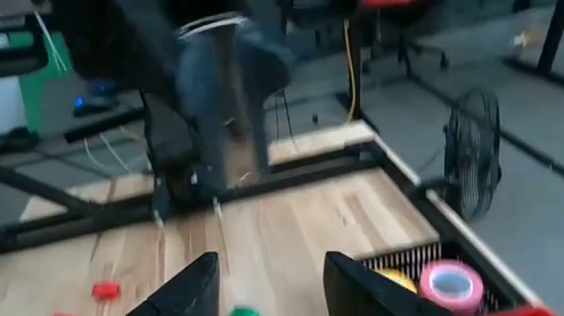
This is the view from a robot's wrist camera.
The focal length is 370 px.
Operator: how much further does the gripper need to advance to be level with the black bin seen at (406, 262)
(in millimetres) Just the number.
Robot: 306
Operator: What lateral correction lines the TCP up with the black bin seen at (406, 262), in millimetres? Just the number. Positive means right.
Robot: +192
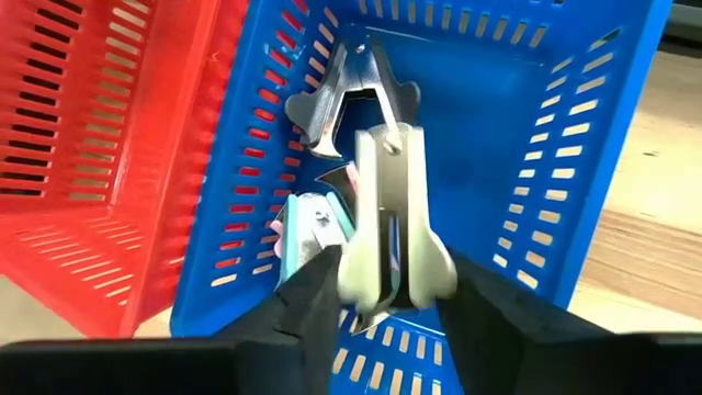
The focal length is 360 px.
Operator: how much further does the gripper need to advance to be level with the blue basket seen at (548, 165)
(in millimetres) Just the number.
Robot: 21
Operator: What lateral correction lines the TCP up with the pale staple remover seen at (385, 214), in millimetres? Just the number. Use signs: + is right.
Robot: -3
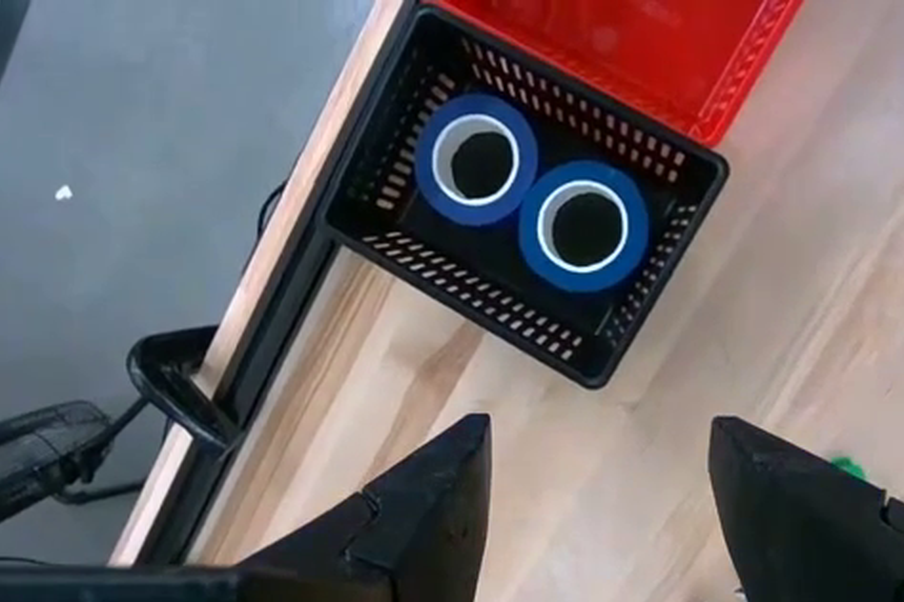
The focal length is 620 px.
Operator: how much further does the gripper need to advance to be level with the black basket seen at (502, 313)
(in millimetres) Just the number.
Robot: 184
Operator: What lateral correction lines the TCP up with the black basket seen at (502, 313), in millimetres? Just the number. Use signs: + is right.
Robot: -31
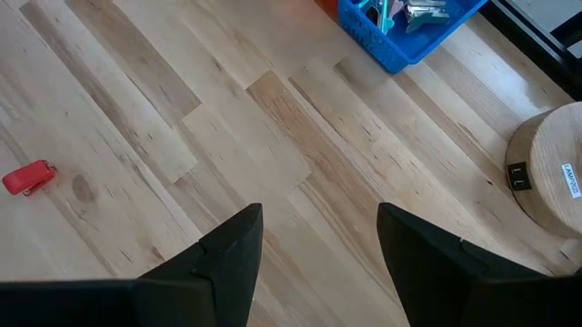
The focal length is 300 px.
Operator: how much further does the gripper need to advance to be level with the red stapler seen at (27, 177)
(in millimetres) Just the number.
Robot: 165
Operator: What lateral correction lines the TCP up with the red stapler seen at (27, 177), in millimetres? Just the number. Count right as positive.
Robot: -273
